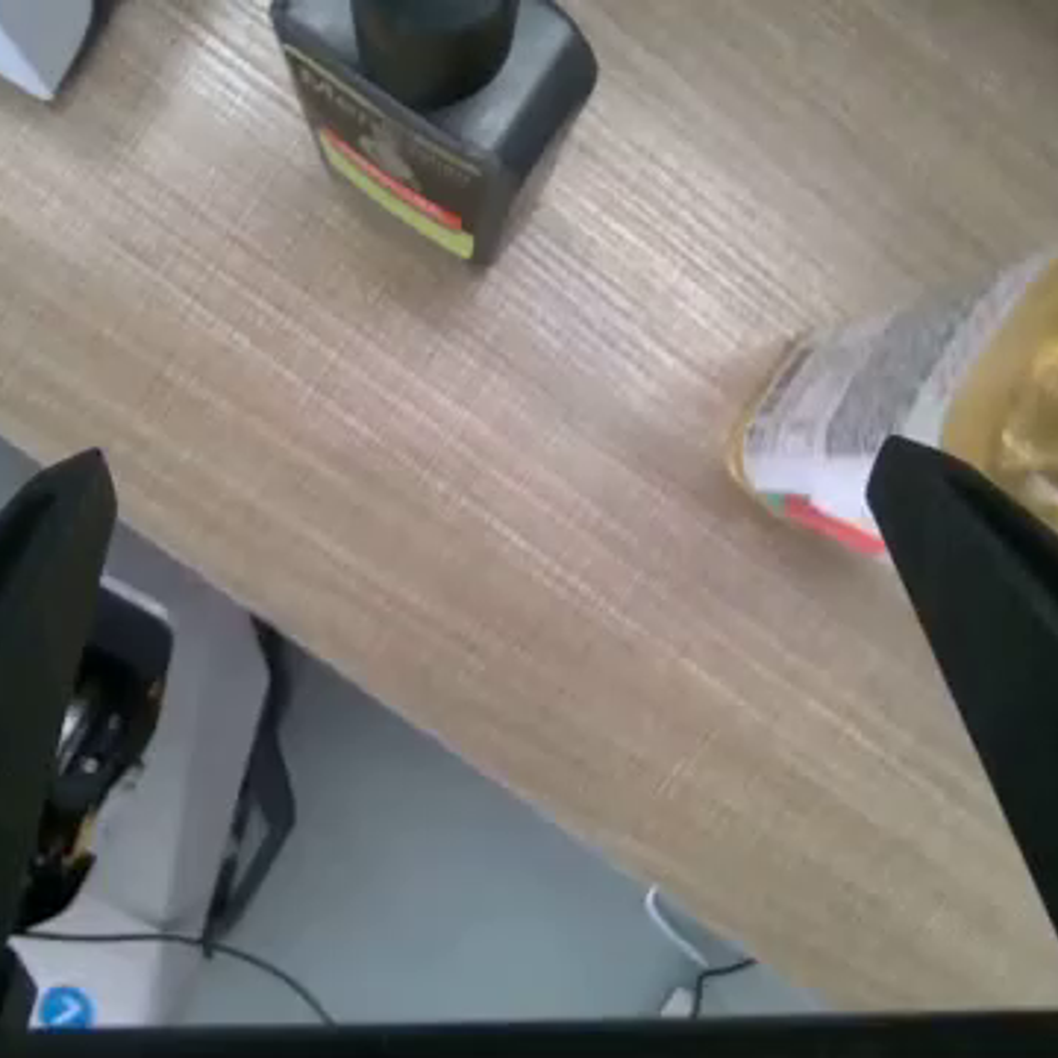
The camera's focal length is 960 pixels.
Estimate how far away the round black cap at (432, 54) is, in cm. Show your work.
Physical size ≈ 2.7 cm
Endpoints: (360, 54), (506, 54)
Size in pixels = 506 − 360 = 146 px
Distance from the camera = focal length × physical size ÷ size in pixels = 960 × 2.7 ÷ 146 = 17.8 cm
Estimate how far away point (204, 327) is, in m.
0.29
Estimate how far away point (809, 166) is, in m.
0.29
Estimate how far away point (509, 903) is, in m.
1.06
